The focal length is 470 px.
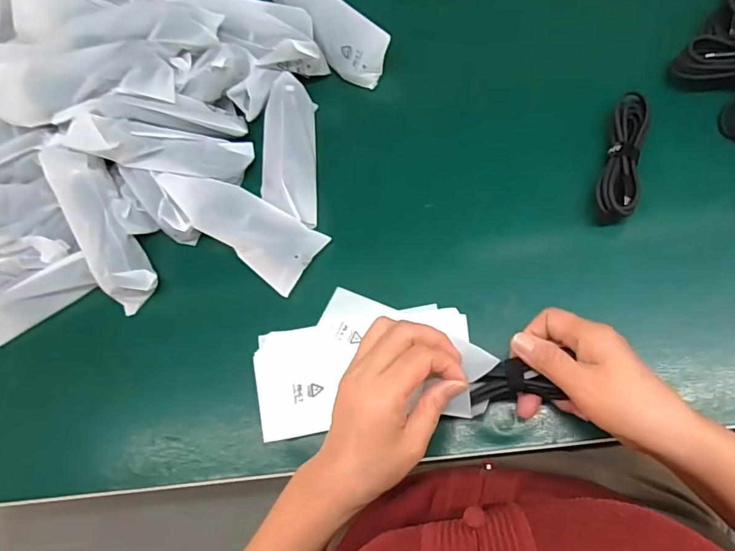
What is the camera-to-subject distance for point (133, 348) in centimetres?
52.9

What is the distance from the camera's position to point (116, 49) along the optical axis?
46.7cm

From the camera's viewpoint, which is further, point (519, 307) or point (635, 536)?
point (519, 307)

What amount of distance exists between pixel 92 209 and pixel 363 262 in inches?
9.47

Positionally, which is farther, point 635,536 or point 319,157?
point 319,157

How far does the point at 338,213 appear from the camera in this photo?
1.529 ft

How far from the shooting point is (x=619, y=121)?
38.9 centimetres

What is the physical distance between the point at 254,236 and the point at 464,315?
7.79 inches

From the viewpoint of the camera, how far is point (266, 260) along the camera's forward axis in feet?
1.430

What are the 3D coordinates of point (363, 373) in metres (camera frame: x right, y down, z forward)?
(-0.001, 0.064, 0.298)

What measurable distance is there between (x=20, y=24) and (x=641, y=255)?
54.8cm

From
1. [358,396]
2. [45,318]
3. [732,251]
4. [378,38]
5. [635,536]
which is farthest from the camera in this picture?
[45,318]

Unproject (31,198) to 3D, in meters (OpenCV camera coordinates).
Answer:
(-0.304, -0.065, 0.504)

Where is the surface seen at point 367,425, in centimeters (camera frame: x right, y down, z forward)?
(0.1, 9.3, 28.3)

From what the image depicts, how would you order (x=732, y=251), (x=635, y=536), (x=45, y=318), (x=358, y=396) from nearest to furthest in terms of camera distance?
(x=635, y=536) → (x=358, y=396) → (x=732, y=251) → (x=45, y=318)

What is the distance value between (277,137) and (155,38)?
12.5 cm

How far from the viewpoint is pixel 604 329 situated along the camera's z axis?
0.290 m

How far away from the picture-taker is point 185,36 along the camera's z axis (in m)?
0.463

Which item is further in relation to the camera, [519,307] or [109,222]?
[109,222]

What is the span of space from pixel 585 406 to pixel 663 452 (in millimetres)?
53

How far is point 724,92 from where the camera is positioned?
0.394m

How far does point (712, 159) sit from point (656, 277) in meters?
0.120

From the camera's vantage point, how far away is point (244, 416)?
16.38 inches
